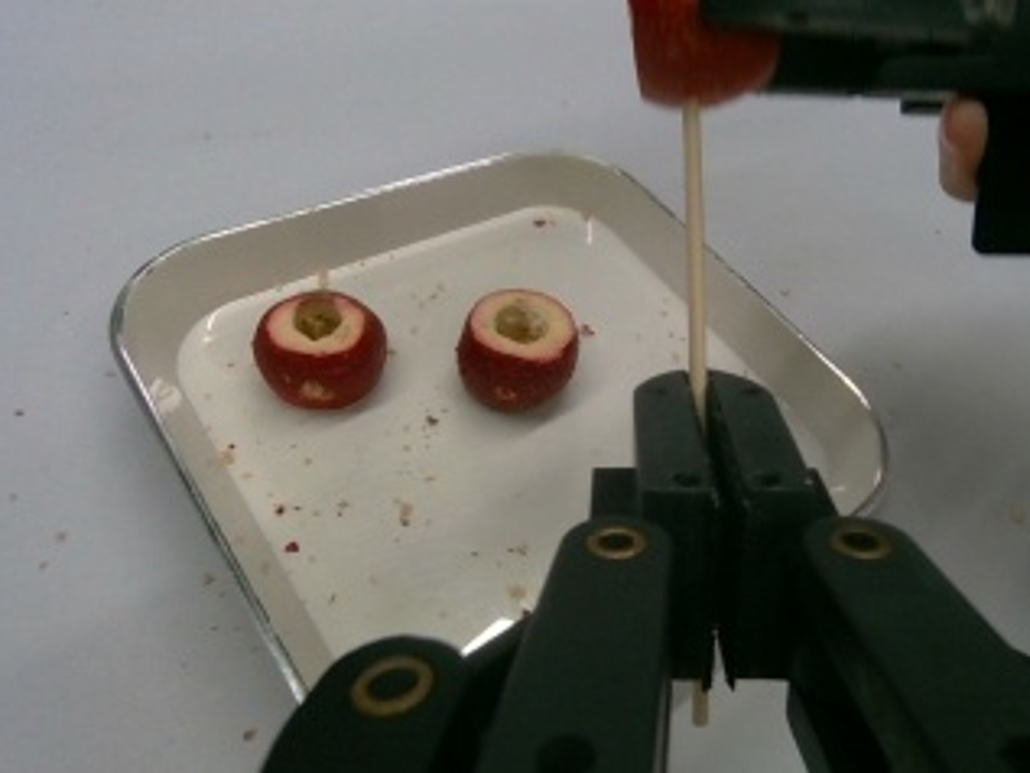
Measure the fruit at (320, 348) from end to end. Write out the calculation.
Actual span ≈ 2.8 cm
Endpoints: (320, 290), (320, 407)
Apparent span = 407 - 290 = 117 px
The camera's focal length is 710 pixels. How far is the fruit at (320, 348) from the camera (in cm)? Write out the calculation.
Distance from the camera = focal length × actual span / apparent span = 710 × 2.8 / 117 = 17.0 cm
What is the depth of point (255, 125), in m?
0.23
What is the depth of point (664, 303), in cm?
22.1
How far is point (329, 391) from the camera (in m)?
0.16
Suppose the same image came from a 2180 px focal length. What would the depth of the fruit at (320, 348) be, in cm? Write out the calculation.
Distance from the camera = focal length × actual span / apparent span = 2180 × 2.8 / 117 = 52.2 cm
